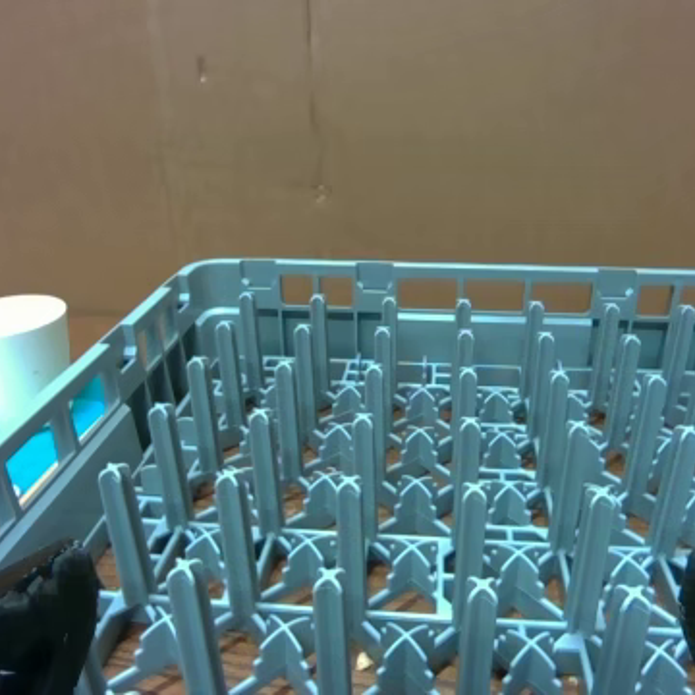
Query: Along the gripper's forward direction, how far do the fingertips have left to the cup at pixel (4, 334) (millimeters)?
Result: Around 304 mm.
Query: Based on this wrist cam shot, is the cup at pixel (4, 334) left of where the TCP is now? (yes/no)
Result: Yes.
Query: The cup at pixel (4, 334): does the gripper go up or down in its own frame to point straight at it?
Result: Down.
